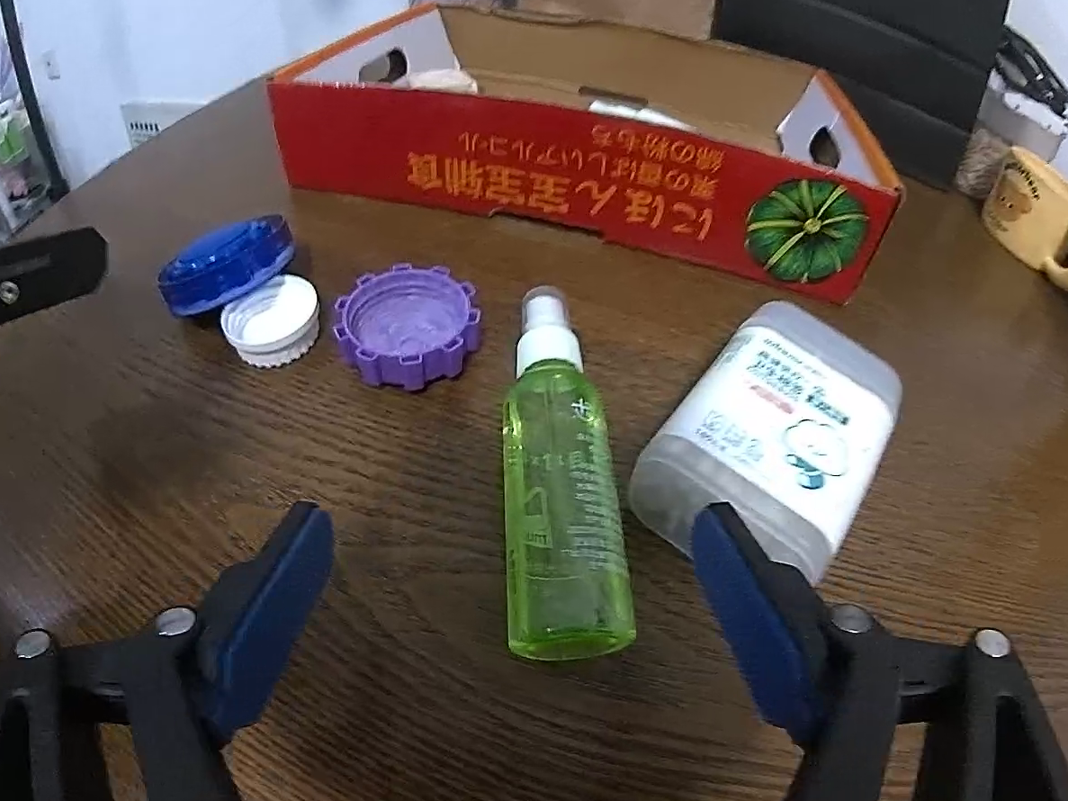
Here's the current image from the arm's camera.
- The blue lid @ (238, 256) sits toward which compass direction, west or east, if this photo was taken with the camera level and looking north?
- West.
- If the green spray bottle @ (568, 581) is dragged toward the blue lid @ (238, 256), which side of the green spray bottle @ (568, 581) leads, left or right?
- Left.
